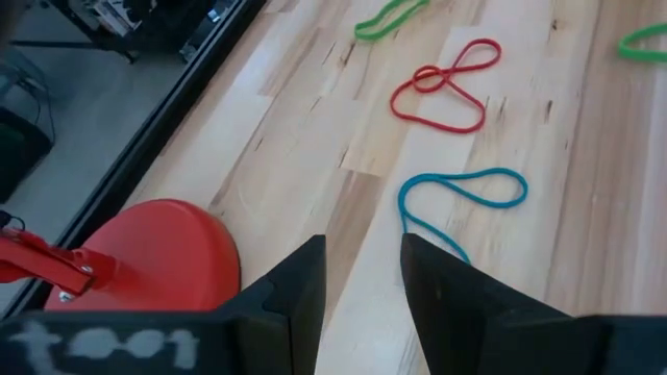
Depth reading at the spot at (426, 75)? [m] 0.26
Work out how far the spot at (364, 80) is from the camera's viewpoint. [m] 0.28
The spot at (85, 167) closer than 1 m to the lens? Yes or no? no
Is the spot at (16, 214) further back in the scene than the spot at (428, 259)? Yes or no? yes
